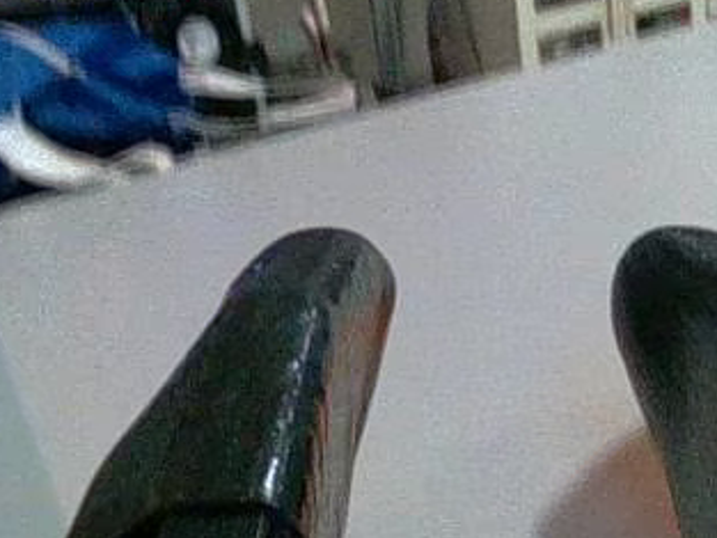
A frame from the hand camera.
Operator: which of the spot at pixel (1, 323) and the spot at pixel (324, 369) does the camera see from farther away
Robot: the spot at pixel (1, 323)
Operator: How far is the spot at pixel (108, 51) from where the picture was taken? [metres]
Robot: 0.892 metres
Operator: How far is the spot at pixel (223, 465) from where the picture was taken? [metres]
Robot: 0.065 metres
Operator: How far away from the viewer does the spot at pixel (122, 81) sit? [metres]
Robot: 0.898 metres
Operator: Tell me the distance from the camera to the spot at pixel (640, 259). [metres]
Robot: 0.096 metres
Operator: Depth of the spot at pixel (234, 456) from the viewer? [metres]
Robot: 0.065 metres
Operator: I need the actual distance from the spot at pixel (640, 259) to the spot at pixel (108, 51), not the on-screen one. [metres]
Robot: 0.863 metres
